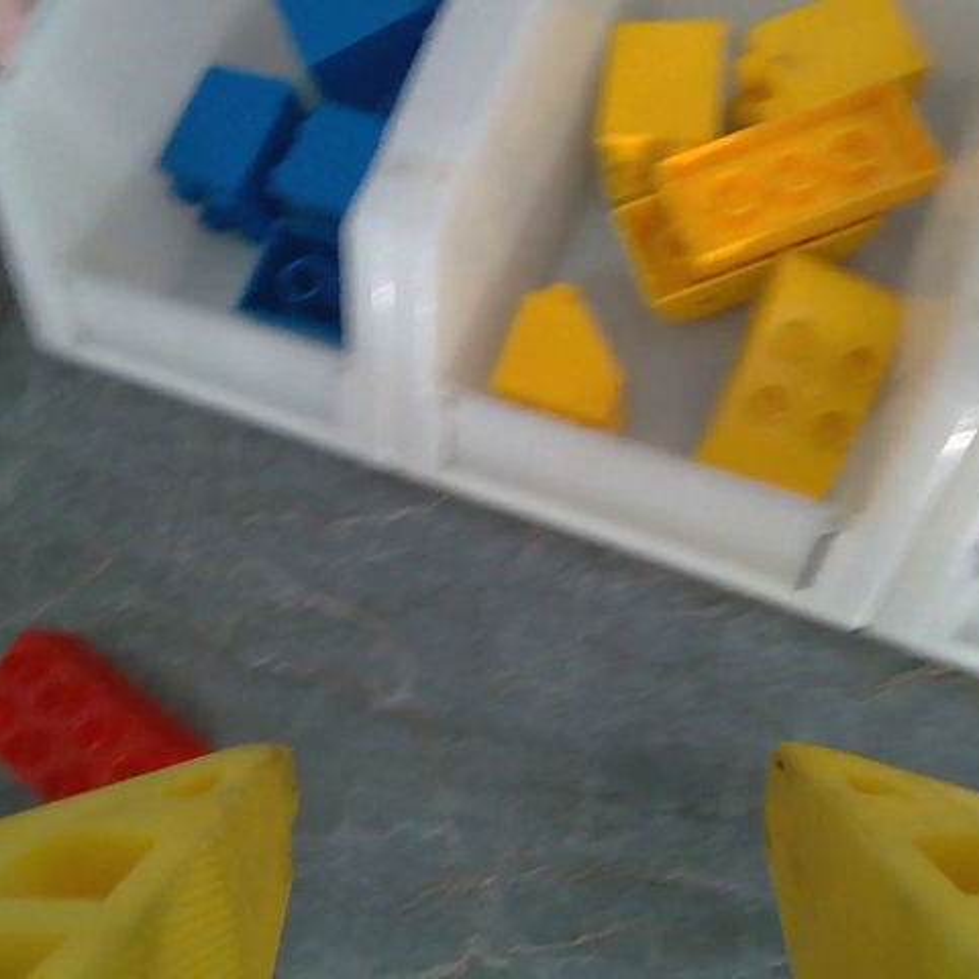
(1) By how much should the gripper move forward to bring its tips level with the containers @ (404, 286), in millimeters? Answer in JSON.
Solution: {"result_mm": 105}
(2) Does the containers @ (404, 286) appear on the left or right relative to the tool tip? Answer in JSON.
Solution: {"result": "left"}
